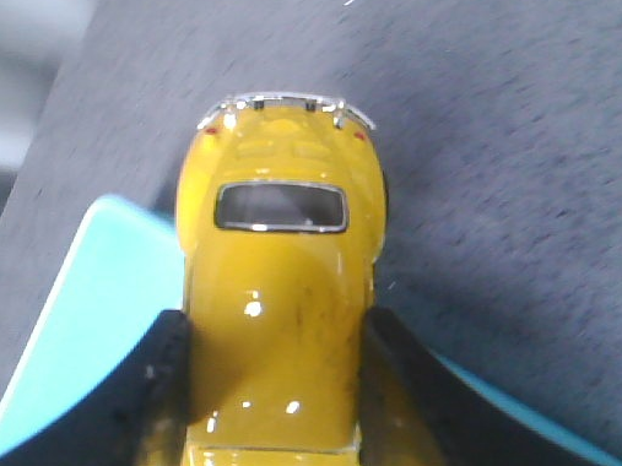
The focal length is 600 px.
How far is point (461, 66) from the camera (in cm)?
31.8
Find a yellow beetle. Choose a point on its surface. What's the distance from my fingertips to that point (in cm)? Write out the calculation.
Where the fingertips would meet: pixel (272, 384), depth ≈ 11.6 cm
Yellow beetle: pixel (280, 209), depth ≈ 11.0 cm
Ahead = object depth - fingertip depth = 11.0 - 11.6 = -0.6 cm
Right of the fingertips ≈ 0.1 cm
Down from the fingertips ≈ -3.4 cm
Total distance = √(ahead² + right² + down²) = √((-0.6)² + 0.1² + (-3.4)²) = 3.5 cm
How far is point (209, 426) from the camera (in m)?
0.105
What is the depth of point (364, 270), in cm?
11.3
